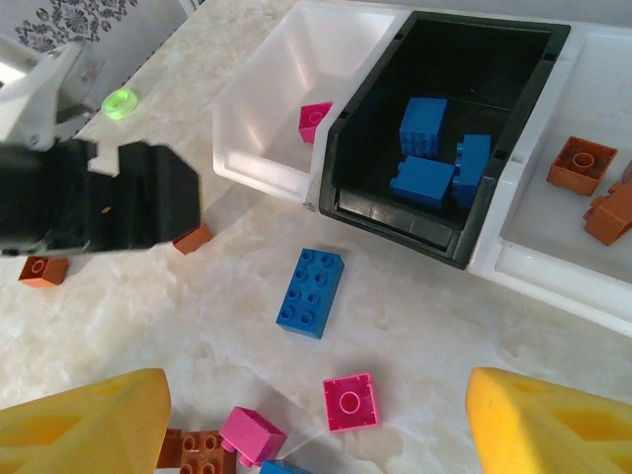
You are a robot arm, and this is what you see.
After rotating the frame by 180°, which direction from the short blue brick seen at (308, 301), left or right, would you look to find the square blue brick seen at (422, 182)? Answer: left
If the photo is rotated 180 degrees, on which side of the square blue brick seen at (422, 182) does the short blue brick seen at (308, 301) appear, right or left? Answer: right
